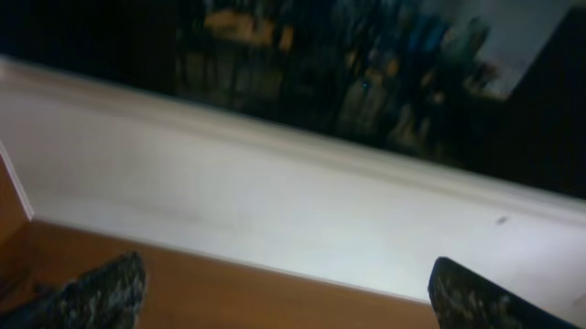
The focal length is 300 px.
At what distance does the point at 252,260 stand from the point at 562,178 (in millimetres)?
747

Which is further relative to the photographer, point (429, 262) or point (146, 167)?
point (429, 262)

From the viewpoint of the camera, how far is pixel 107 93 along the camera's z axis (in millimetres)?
536

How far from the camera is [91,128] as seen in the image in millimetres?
572

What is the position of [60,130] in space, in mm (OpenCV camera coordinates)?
(-459, -69, 579)

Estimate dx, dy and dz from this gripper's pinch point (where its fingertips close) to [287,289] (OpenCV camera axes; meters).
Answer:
(-0.016, 0.280, 0.653)

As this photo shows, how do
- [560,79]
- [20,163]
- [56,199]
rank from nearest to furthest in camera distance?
[560,79] < [20,163] < [56,199]

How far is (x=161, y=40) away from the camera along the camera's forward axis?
2.006ft

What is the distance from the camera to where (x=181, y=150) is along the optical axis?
1.930ft

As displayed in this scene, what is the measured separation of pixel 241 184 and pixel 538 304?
86.0 cm

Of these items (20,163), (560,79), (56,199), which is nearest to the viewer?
(560,79)

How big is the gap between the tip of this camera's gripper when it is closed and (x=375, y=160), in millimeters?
523

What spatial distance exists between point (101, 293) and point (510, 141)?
76.6 cm

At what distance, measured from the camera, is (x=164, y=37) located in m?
0.608

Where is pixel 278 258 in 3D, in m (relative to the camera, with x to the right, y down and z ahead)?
(-0.038, 0.236, 0.753)

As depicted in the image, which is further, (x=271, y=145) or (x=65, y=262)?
(x=65, y=262)

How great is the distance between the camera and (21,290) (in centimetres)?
60.2

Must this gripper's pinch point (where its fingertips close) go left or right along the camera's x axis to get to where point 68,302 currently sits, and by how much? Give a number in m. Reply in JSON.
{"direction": "left", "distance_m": 0.047}

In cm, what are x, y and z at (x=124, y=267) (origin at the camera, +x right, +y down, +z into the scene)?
(-4.7, 2.8, 8.2)

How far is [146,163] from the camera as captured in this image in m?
0.613

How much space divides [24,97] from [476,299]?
0.737m

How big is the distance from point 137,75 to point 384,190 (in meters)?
0.582

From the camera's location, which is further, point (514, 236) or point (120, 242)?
point (120, 242)

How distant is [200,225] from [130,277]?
654 mm

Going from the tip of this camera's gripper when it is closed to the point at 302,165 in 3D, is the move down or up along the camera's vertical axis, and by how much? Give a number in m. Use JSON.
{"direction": "up", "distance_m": 0.032}

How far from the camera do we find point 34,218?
0.730 meters

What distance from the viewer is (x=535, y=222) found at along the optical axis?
0.634 meters
